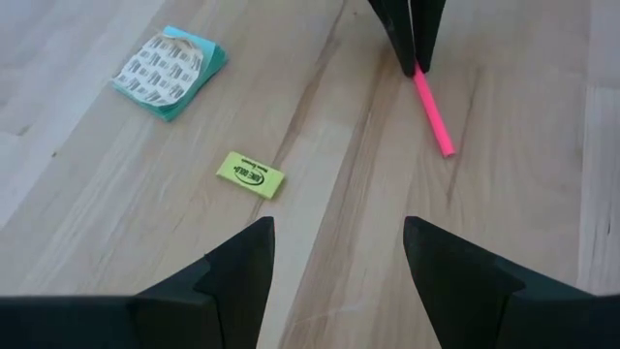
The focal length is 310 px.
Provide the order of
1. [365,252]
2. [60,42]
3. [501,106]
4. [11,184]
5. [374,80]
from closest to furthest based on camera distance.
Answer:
[365,252] → [501,106] → [374,80] → [11,184] → [60,42]

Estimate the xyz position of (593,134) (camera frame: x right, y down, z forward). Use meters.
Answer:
(0.175, -0.027, 0.193)

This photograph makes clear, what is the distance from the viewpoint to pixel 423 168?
0.20 m

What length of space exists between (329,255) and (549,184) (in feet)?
0.46

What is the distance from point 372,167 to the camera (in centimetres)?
21.0

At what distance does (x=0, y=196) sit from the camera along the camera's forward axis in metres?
0.26

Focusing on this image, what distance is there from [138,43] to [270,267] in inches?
12.01

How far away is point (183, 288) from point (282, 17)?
279 millimetres

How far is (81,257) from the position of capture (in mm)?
220

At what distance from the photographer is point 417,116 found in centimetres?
22.0

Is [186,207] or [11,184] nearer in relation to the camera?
[186,207]

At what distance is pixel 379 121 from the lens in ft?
0.73

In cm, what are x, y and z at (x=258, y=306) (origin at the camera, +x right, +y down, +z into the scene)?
(-1.5, 3.6, 8.6)

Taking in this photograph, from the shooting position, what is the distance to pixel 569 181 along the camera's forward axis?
0.18m

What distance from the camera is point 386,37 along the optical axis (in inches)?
9.97

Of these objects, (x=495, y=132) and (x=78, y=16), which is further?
(x=78, y=16)

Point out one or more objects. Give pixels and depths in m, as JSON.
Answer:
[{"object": "patterned pack", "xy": [170, 71], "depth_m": 0.265}]

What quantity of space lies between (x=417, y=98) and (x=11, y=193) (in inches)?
13.04
